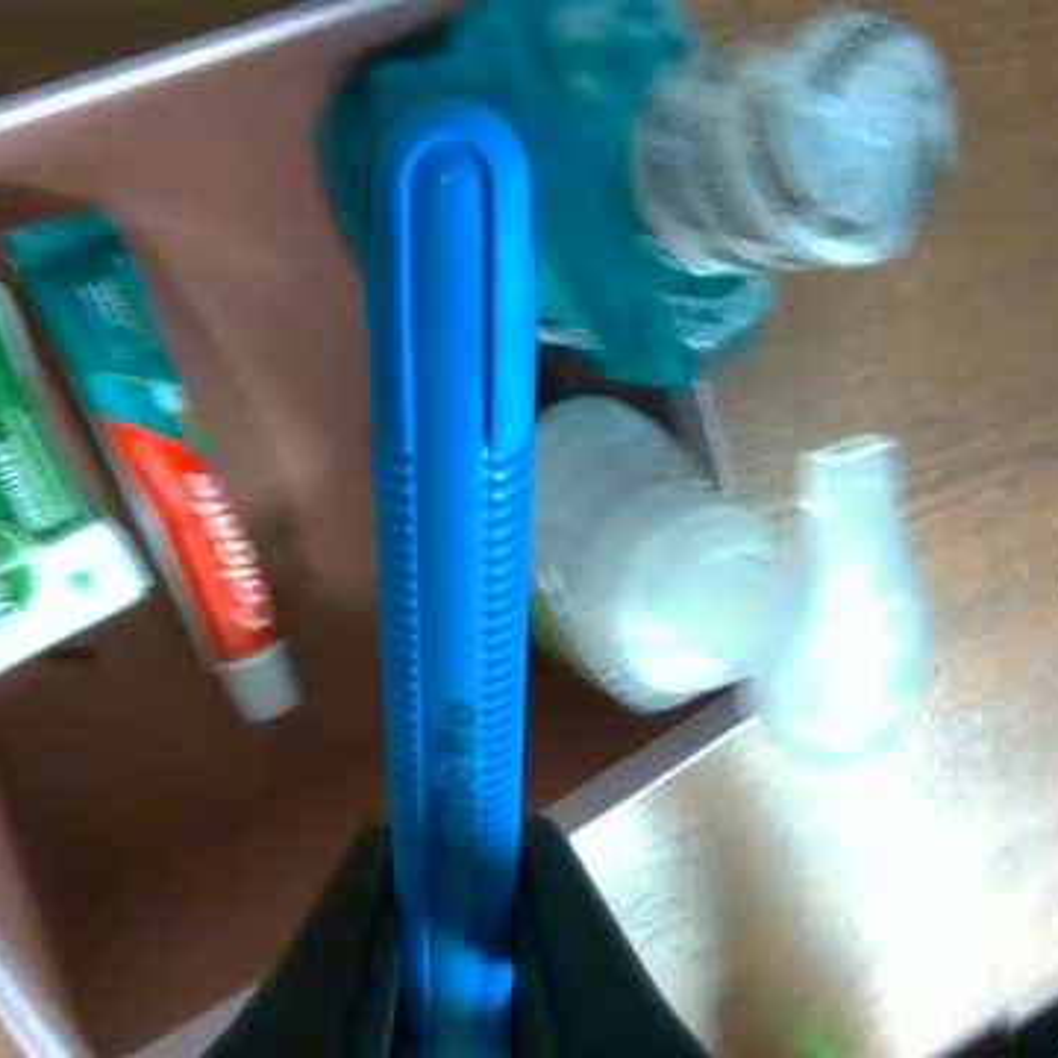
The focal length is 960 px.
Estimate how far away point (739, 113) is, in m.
0.127
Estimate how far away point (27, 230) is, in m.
0.228
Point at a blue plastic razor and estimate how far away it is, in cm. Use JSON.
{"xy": [454, 239], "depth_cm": 5.6}
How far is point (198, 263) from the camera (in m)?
0.259
